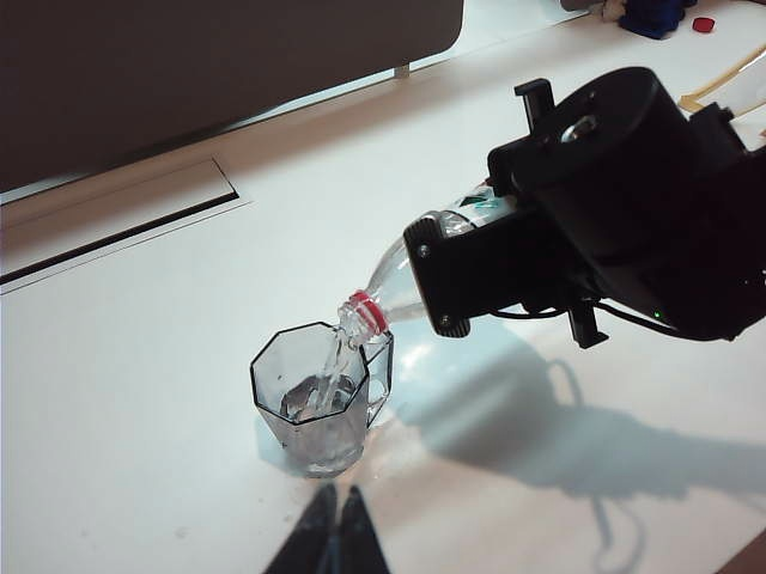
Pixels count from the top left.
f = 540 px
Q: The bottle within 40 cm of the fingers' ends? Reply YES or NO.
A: YES
